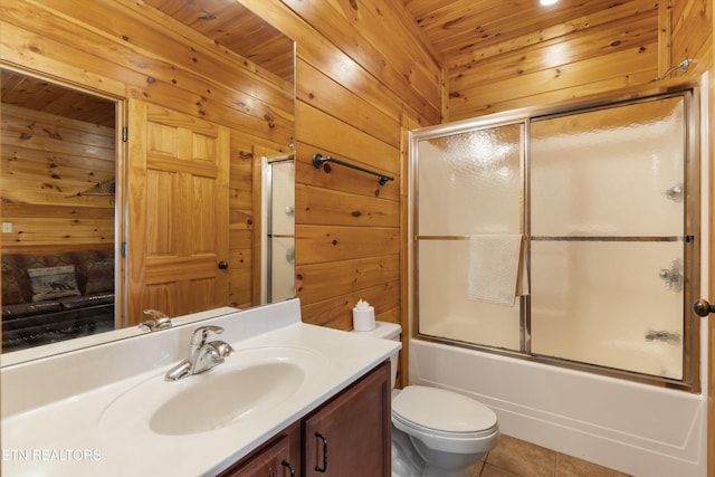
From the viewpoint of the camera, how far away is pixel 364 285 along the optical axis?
178cm

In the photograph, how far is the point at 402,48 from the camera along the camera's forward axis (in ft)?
7.13

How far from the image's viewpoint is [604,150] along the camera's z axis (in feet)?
5.74

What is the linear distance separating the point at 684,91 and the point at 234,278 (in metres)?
2.10

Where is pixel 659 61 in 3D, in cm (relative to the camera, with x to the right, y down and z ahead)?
(189, -110, 212)

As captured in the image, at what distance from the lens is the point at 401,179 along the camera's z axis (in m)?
2.14

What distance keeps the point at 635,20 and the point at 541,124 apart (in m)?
1.14

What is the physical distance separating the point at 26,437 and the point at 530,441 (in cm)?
211

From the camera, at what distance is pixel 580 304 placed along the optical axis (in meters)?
1.83

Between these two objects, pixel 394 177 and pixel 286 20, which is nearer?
pixel 286 20

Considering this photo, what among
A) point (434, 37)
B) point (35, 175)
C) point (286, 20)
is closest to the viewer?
point (35, 175)

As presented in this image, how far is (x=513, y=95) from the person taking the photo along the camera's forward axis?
2.60m

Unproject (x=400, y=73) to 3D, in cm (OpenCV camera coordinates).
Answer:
(27, -104, 213)

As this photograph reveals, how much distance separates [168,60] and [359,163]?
0.96 m

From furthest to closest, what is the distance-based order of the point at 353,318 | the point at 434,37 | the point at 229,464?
the point at 434,37
the point at 353,318
the point at 229,464

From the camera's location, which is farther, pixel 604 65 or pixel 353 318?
pixel 604 65

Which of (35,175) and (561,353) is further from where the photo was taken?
(561,353)

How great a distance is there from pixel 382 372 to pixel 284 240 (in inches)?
24.2

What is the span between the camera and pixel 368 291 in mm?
1811

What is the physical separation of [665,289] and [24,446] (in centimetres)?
228

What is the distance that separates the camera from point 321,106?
58.4 inches

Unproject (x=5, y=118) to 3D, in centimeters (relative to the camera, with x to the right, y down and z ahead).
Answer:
(-69, -24, 67)

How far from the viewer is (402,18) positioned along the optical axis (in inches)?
85.4
